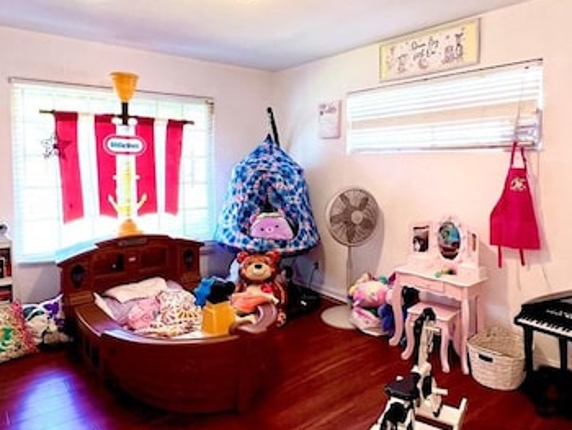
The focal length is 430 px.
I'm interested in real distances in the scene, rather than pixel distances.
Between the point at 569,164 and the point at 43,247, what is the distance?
392 centimetres

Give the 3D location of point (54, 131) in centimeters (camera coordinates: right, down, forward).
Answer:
(-186, -69, 356)

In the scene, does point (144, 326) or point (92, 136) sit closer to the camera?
point (144, 326)

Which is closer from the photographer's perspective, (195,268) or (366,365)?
(366,365)

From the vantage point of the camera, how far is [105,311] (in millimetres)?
3108

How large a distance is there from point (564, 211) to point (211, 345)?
7.23ft

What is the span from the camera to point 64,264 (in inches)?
126

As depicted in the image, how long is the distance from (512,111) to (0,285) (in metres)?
3.73

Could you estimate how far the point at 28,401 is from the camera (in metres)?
2.61

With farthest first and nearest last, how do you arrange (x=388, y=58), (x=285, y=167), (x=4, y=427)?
(x=285, y=167) > (x=388, y=58) > (x=4, y=427)

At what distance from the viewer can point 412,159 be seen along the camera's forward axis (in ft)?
11.0

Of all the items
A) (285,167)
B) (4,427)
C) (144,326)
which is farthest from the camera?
(285,167)

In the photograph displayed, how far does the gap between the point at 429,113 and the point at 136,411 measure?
2753mm

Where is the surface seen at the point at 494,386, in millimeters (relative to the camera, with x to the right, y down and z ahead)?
(1256, 1016, 2558)

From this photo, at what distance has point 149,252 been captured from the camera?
367cm

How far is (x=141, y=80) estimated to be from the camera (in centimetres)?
390

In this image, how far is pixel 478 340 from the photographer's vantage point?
9.01ft

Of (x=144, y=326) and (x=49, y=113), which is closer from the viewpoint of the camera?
(x=144, y=326)

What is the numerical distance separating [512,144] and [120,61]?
3.25 meters

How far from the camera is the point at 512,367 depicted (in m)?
2.50

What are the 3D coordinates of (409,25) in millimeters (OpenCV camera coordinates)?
(918, -1407, 3020)

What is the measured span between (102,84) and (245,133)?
148 centimetres

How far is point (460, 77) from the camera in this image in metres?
2.94
